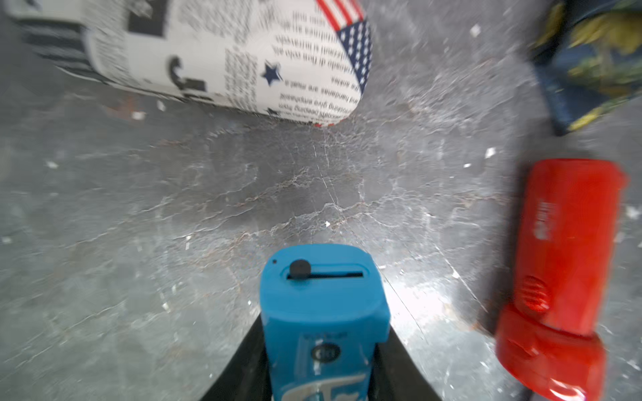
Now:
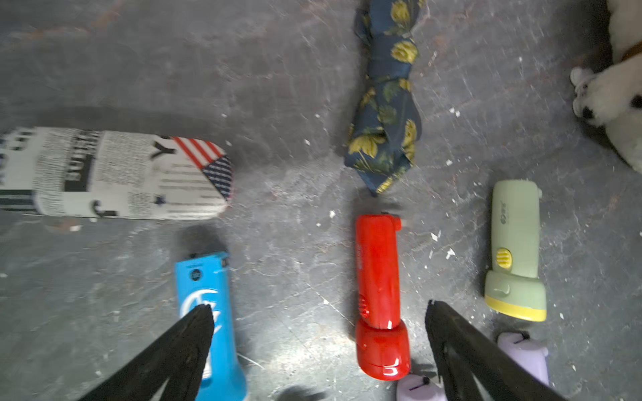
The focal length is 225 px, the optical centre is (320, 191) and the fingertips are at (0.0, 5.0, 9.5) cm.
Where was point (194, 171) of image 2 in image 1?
[325, 33]
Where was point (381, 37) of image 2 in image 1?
out of view
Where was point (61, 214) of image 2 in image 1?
[122, 79]
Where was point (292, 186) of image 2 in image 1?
[440, 100]
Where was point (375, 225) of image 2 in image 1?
[580, 174]
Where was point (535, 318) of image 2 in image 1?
out of view
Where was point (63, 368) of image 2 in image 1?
[126, 292]
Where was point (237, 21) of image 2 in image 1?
out of view
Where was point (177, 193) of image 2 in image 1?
[297, 67]
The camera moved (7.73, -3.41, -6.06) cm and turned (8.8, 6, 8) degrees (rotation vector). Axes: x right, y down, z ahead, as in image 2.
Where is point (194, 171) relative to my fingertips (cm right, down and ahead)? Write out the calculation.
Match in image 1: (325, 33)
Lens distortion: small
With the camera's turn undone = (325, 33) rotated by (-8.8, -6, -8) degrees = (284, 81)
Disparity in x = 284 - 194 = 90 px
Pixels from centre = 284 - 320 = -36 px
Depth = (focal length * move right - pixels from centre * move ahead) / disparity = (225 * 7.73 - (-36) * (-6.06)) / 90 = (1739.25 - 218.16) / 90 = 1521.09 / 90 = 16.9 cm
Right of the camera = (x - centre x) * depth / focal length = (194 - 320) * 16.9 / 225 = -9.5 cm
Down from the camera = (y - centre y) * depth / focal length = (171 - 191) * 16.9 / 225 = -1.5 cm
Offset = (right, down, depth) - fingertips = (-9.5, -1.5, 16.9) - (0.0, 5.0, 9.5) = (-9.5, -6.5, 7.4) cm
Between the fingers? no
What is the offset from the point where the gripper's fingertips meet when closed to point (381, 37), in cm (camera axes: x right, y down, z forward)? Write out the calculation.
Match in image 1: out of view, so can't triangulate
Depth ~ 19.7 cm
Right of the camera ~ 5.4 cm
Down from the camera ~ -12.6 cm
Offset = (right, down, depth) - fingertips = (5.4, -12.6, 19.7) - (0.0, 5.0, 9.5) = (5.4, -17.6, 10.2) cm
Between the fingers? no
